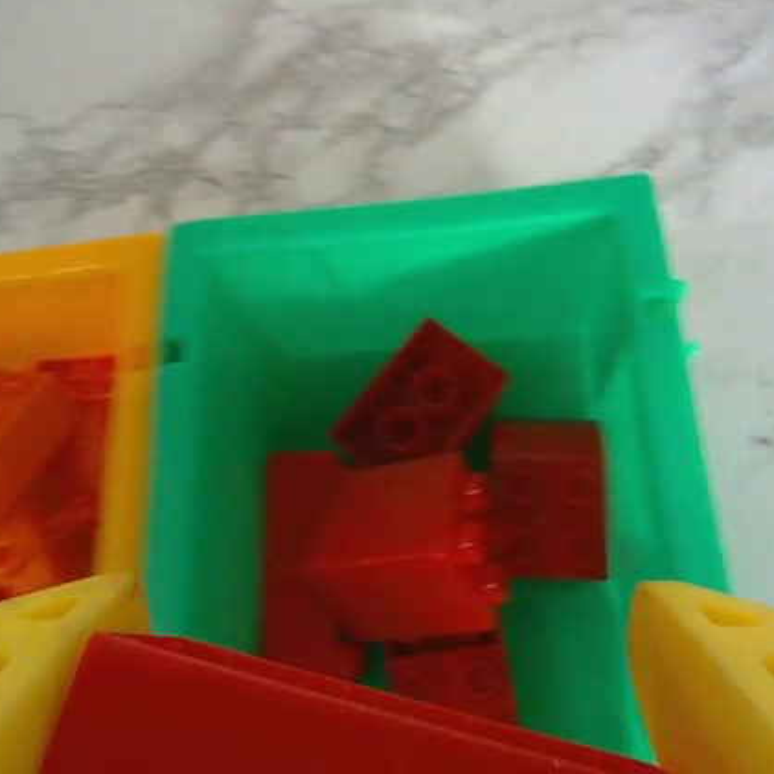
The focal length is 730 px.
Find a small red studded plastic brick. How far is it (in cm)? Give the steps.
Position in the image: (398, 561)
Endpoints: (308, 571), (490, 537)
Span in the image = √((490 − 308)² + (571 − 537)²) = 185 px
Real span ≈ 4.5 cm
Distance = focal length × real span ÷ span in the image = 730 × 4.5 ÷ 185 = 17.8 cm
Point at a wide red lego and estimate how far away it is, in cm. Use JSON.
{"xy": [157, 705], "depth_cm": 6.9}
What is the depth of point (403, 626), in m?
0.182
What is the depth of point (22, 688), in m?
0.065
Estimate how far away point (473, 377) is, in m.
0.215
